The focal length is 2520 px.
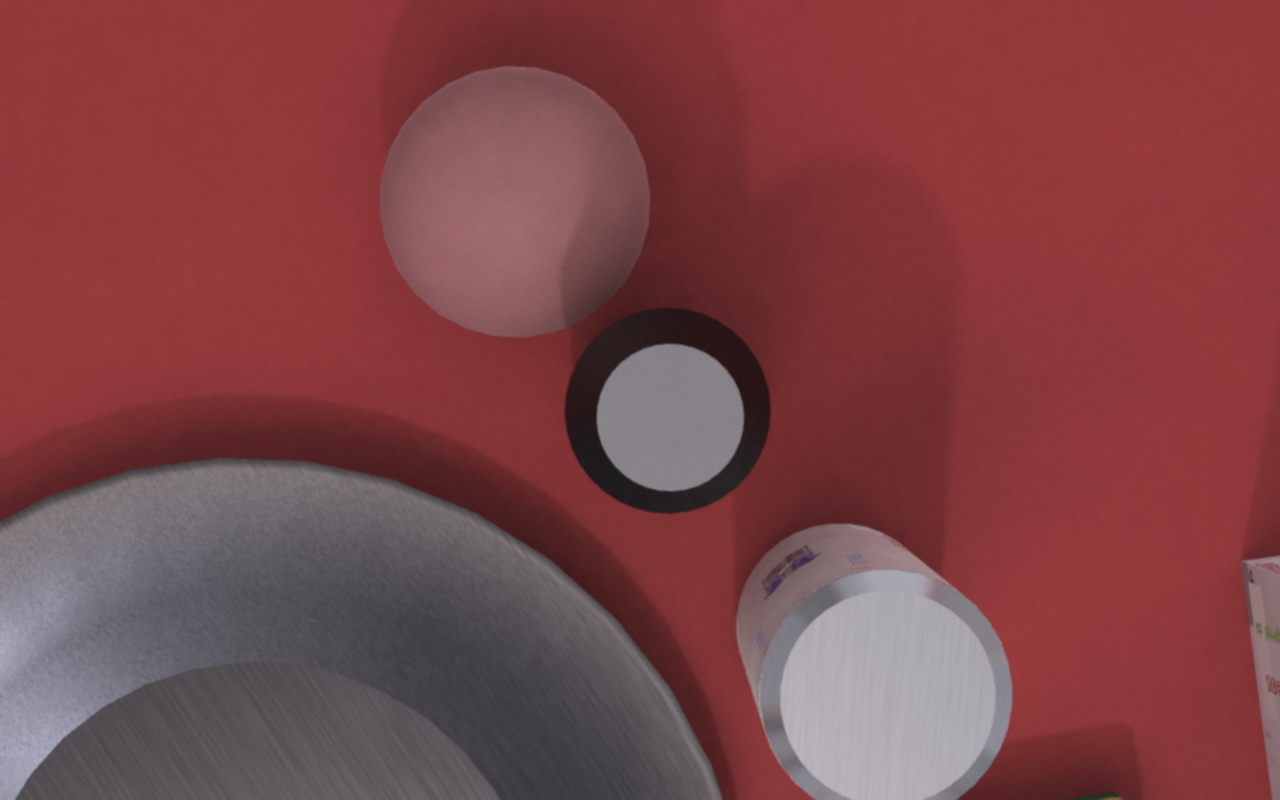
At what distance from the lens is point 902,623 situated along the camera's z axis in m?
0.525

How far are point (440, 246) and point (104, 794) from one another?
0.581 feet

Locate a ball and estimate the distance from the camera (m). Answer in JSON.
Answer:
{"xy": [515, 201], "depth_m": 0.590}

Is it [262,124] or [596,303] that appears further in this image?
[262,124]

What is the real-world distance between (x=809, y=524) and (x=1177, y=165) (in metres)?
0.134

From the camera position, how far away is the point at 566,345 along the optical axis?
65.8 cm

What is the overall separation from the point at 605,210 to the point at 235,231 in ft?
0.371

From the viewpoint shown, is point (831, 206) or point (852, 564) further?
point (831, 206)

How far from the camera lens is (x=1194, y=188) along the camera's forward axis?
65.7 centimetres

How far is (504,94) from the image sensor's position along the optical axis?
600 mm

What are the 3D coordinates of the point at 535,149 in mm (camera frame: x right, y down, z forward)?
(-25, -59, 592)

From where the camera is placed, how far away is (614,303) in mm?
658

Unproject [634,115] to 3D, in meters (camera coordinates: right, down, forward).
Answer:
(-0.001, -0.074, 0.656)

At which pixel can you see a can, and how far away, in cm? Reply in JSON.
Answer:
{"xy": [871, 669], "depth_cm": 52.6}

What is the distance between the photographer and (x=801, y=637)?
52.5 cm

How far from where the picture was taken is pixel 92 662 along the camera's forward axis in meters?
0.652

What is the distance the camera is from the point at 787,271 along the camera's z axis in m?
0.657

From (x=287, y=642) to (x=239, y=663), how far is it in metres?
0.014
